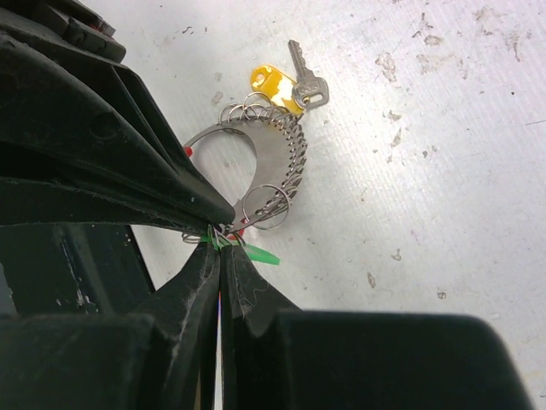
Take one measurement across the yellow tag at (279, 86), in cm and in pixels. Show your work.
Physical size: about 2.1 cm
Edge pixels: (271, 100), (287, 76)
Size in the image = sqrt((287 - 271)^2 + (100 - 76)^2) = 29 px
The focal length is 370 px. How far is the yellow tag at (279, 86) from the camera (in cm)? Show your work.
Distance from the camera = focal length * physical size / size in the image = 370 * 2.1 / 29 = 26.8 cm
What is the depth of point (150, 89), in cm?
30.1
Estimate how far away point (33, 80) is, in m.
0.080
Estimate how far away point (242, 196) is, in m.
0.280
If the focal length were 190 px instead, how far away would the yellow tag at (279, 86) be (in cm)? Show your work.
Distance from the camera = focal length * physical size / size in the image = 190 * 2.1 / 29 = 13.8 cm
